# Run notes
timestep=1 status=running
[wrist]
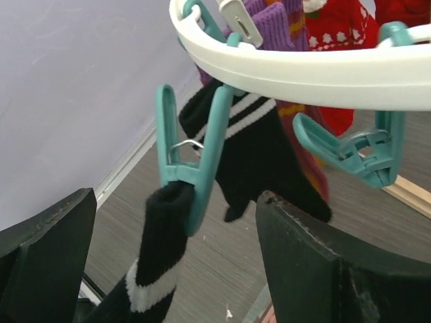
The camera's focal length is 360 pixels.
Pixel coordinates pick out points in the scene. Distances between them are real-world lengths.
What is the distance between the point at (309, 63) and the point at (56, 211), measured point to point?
Around 98 millimetres.
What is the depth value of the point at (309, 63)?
125 millimetres or so.
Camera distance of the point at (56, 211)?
That's 110 millimetres.
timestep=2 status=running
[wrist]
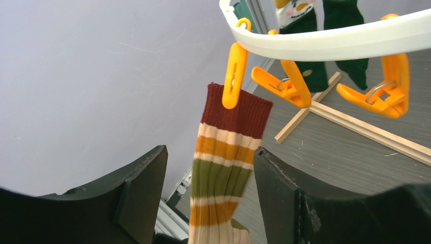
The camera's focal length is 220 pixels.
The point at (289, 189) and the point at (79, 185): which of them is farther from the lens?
The point at (79, 185) is the farther one.
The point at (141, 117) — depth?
Looks like 612 millimetres.
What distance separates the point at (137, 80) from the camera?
Its depth is about 578 millimetres.
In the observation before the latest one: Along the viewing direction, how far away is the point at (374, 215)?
The depth is 516 millimetres.
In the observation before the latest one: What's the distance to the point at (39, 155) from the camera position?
That's 628 millimetres.
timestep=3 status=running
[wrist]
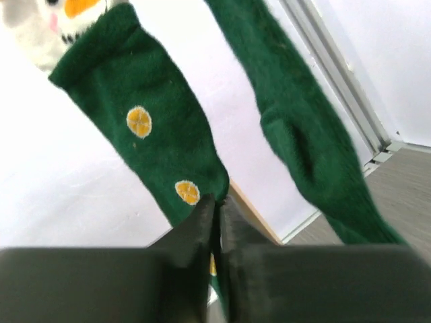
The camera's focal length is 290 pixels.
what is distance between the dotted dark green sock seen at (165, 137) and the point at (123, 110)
Around 25 millimetres.
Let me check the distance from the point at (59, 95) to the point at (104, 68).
approx 355 millimetres
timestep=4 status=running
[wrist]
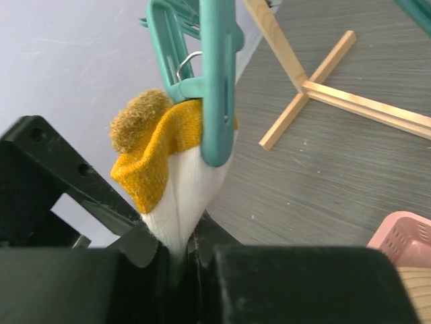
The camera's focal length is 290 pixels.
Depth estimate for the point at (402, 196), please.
The point at (402, 196) sits about 428 millimetres away.
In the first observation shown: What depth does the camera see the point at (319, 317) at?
Estimated at 87 millimetres.
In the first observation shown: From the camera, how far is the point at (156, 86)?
Roughly 774 millimetres.
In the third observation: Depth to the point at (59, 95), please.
446 millimetres.
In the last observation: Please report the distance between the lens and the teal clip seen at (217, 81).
Its depth is about 83 millimetres.
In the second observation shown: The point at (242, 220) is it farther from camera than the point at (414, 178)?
yes
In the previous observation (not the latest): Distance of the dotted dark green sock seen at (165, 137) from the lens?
Roughly 148 millimetres.
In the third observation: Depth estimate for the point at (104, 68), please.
Depth: 146 millimetres.
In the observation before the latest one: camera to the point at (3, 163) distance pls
It's 454 millimetres away.
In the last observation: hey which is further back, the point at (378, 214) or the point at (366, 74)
Looks like the point at (366, 74).
